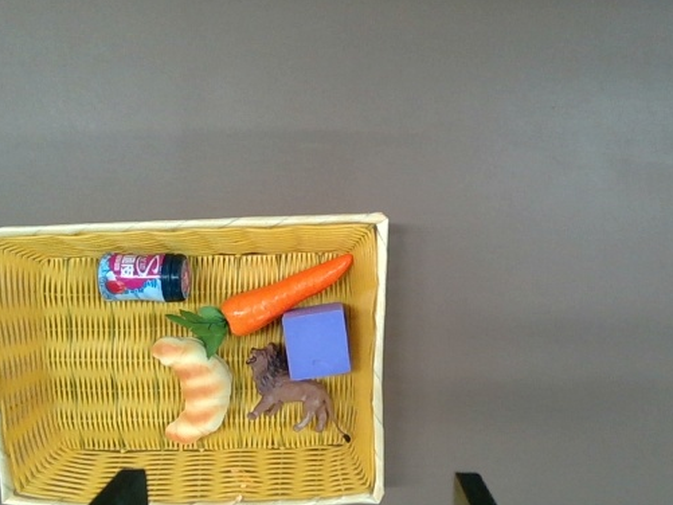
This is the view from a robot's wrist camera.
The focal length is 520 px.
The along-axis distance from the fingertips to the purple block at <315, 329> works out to 13.1 inches.
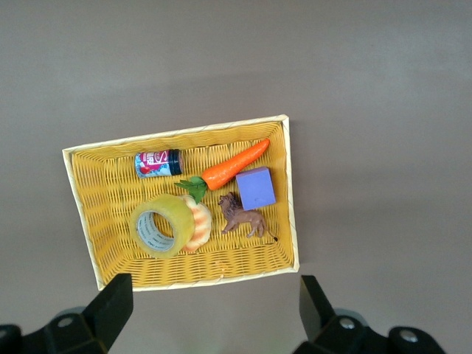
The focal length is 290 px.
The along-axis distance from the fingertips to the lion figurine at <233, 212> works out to 14.9 inches.
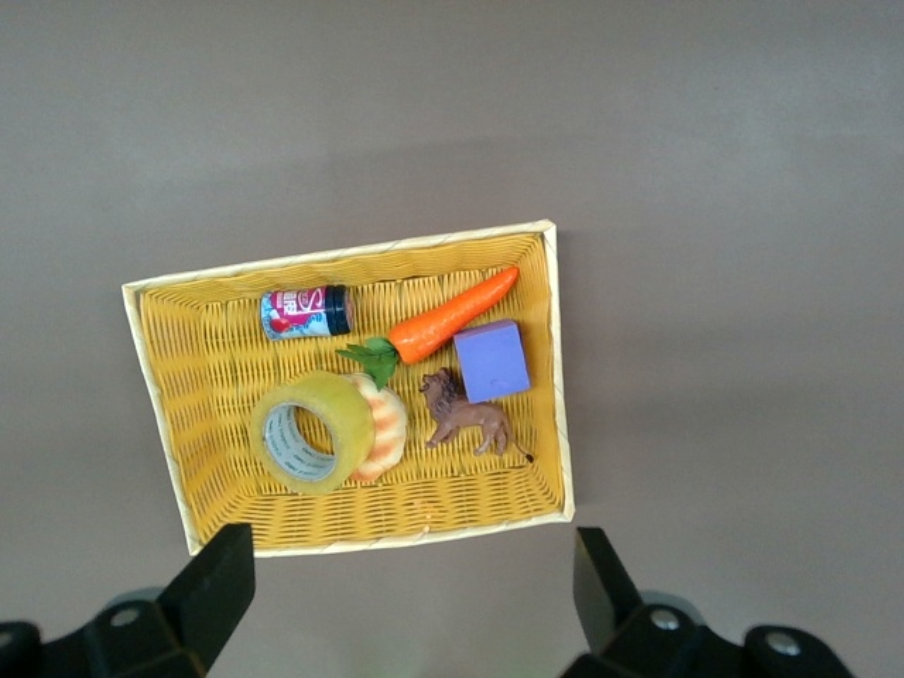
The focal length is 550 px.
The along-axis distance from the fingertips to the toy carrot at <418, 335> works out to 14.3 inches.
